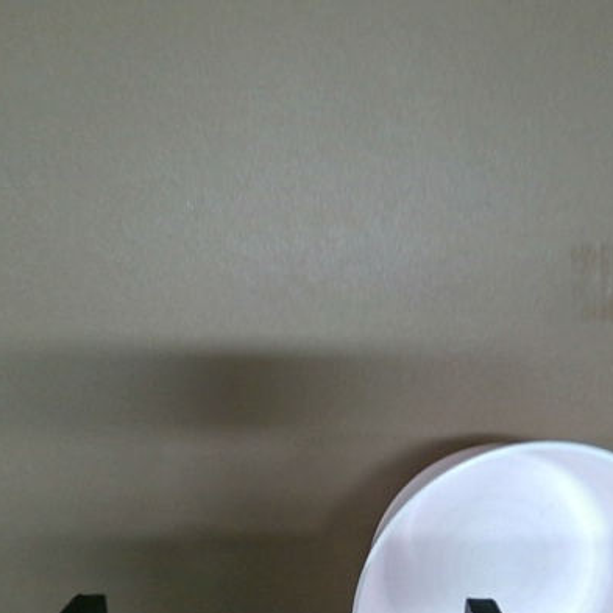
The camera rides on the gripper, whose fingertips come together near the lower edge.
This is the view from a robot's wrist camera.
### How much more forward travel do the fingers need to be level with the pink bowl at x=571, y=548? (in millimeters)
72 mm

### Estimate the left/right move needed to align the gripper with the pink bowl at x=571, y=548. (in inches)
right by 4.2 in

